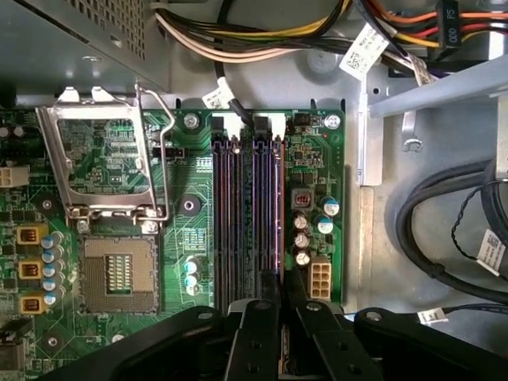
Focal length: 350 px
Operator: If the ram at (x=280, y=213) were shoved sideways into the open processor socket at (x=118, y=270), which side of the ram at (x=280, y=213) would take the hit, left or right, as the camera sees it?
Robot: left
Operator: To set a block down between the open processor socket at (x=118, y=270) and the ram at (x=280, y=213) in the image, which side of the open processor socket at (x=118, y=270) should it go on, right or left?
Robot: right
